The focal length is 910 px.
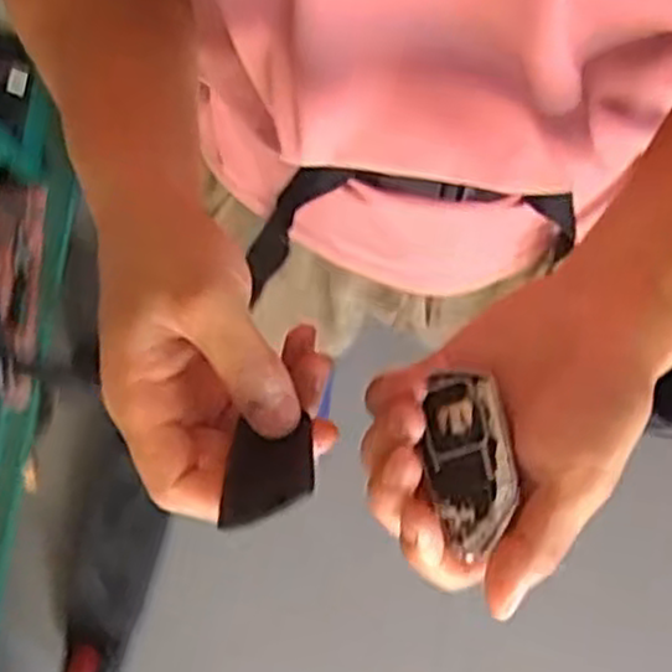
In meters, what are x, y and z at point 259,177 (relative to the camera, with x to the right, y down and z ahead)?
(-0.052, -0.108, 0.616)

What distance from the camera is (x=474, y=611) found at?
1.568 meters

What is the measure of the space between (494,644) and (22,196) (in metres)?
1.050

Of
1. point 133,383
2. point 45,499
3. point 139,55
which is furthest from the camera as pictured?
point 45,499

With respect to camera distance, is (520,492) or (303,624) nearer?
(520,492)

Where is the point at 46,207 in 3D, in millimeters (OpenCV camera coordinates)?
(-459, -204, 1446)

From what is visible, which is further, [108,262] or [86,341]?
[86,341]

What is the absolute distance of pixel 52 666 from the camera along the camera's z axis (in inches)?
57.52

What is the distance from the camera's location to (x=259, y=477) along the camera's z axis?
0.331 metres

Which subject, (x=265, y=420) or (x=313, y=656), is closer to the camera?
(x=265, y=420)

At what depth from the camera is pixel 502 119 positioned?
0.448 metres

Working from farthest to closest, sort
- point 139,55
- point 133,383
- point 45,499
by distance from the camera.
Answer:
point 45,499 → point 139,55 → point 133,383

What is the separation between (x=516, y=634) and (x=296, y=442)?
4.394 ft

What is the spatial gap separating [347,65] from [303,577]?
127.5 centimetres

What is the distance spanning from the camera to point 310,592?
1573 mm

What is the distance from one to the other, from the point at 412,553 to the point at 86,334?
1298mm

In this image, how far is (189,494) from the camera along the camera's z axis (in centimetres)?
33.1

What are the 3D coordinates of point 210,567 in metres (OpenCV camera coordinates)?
(-0.216, 0.397, 1.576)

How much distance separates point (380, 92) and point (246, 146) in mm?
164

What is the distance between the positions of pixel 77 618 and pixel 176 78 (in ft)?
3.891

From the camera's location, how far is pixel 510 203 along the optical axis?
0.533m

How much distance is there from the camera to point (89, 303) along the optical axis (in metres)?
1.587

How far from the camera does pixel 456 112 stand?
17.66 inches
